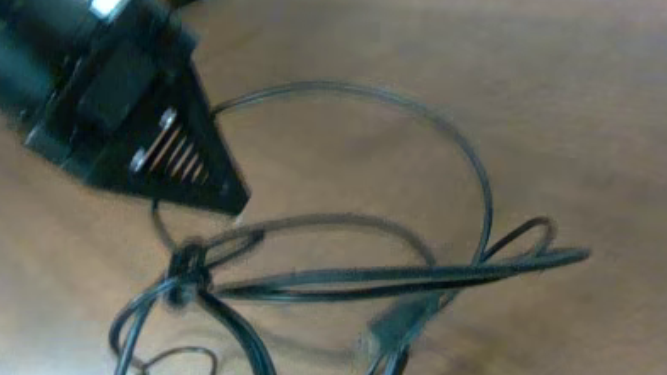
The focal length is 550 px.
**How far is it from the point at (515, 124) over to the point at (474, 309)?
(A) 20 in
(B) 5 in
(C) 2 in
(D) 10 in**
B

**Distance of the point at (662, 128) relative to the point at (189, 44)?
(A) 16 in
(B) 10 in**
B

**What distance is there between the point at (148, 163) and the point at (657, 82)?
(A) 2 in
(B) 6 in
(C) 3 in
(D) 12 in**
D

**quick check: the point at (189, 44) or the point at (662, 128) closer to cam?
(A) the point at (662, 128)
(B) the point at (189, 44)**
B

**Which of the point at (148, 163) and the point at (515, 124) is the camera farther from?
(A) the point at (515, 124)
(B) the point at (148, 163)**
A

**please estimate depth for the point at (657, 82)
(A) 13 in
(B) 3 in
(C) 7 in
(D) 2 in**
A

